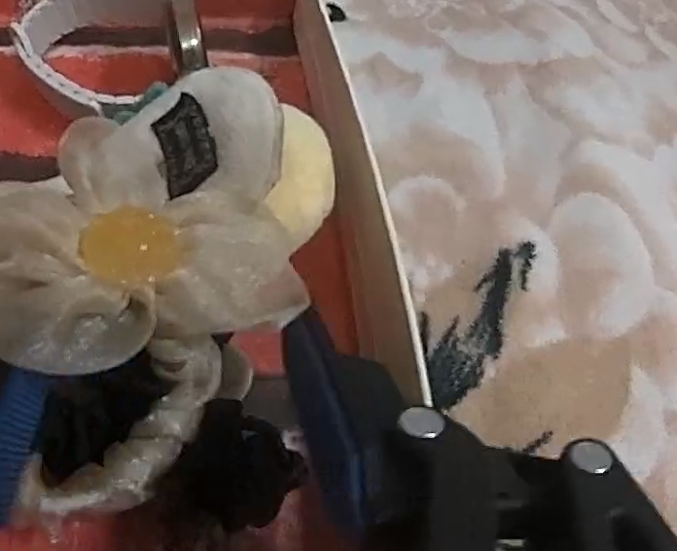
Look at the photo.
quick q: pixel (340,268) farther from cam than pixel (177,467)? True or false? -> True.
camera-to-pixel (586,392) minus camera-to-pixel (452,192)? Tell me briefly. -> About -38 millimeters.
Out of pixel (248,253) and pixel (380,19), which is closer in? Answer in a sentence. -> Pixel (248,253) is closer.
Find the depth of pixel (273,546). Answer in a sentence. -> It's roughly 131 millimeters from the lens.
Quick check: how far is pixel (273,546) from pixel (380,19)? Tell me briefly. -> approx 233 millimeters
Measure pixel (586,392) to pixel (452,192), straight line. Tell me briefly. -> 85 millimeters
